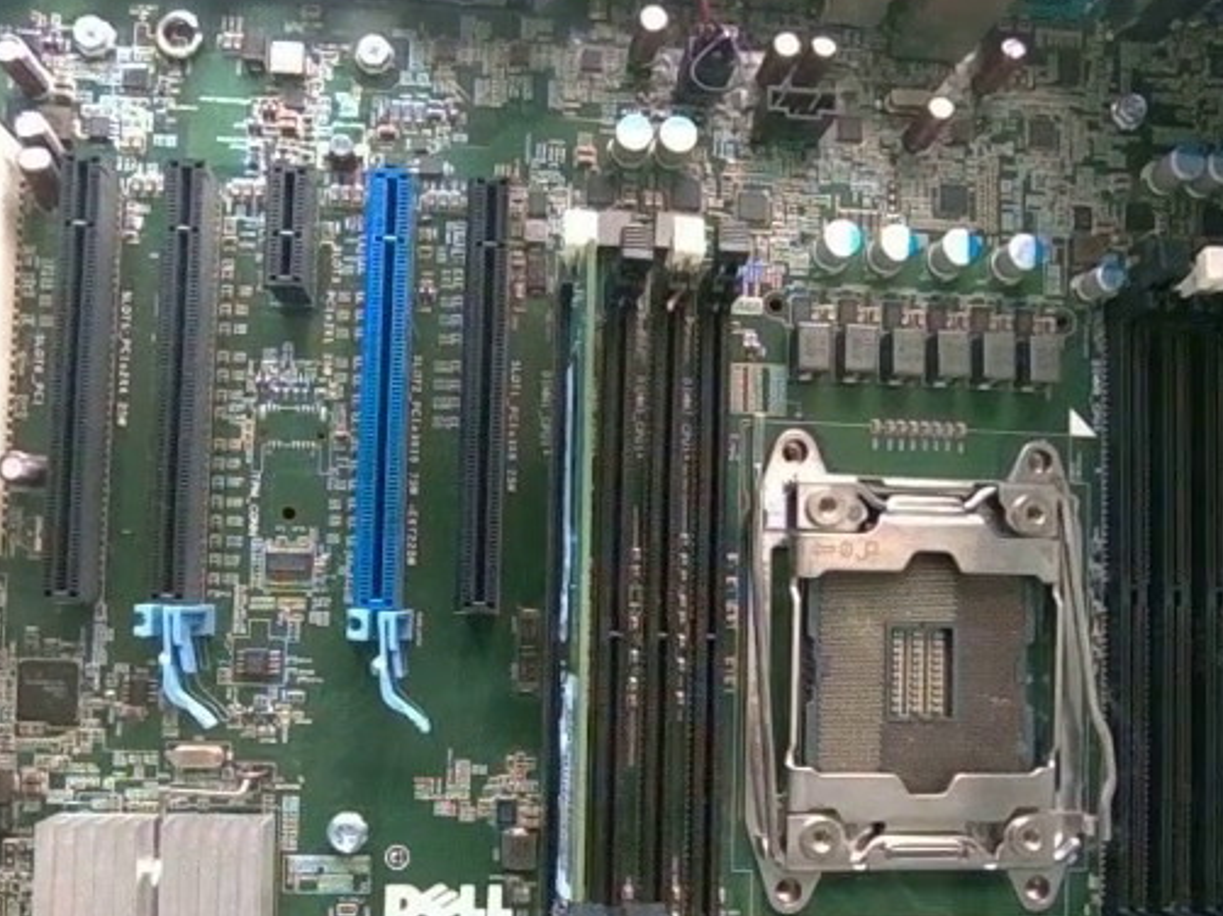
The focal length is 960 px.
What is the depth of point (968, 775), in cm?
20.6
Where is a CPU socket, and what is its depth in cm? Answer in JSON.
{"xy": [939, 712], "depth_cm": 20.9}
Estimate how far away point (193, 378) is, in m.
0.20
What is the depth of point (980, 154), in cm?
21.7
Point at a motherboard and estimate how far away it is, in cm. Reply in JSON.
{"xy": [447, 476], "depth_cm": 20.5}
